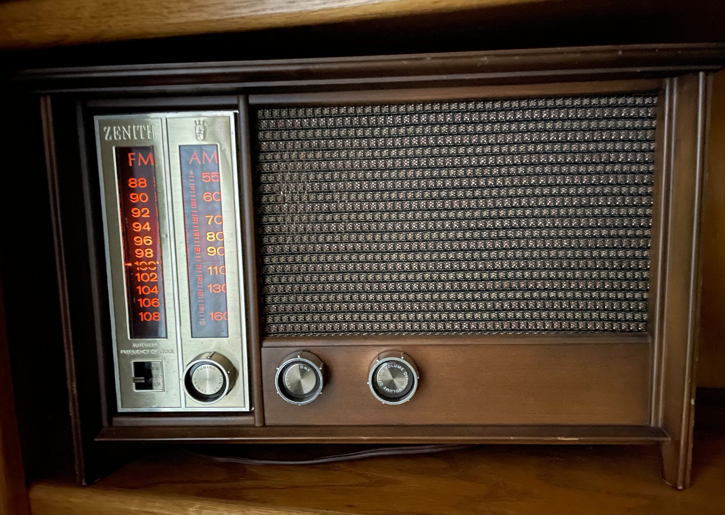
gripper opening for the dial panel at (173,258) - 0.07 m.
longest side of the dial panel at (173,258) - 0.17 m.
the speaker grille cloth length - 0.22 m.
